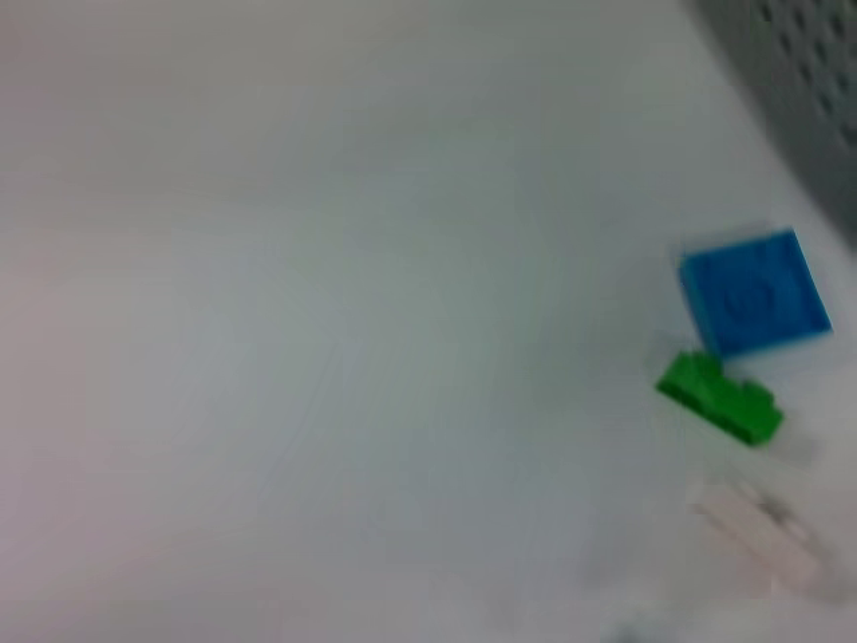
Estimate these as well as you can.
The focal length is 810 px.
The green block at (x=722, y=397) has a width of 1.4 cm.
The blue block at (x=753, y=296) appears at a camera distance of 23.5 cm.
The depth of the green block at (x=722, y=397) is 22.1 cm.
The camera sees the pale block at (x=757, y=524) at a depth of 22.2 cm.
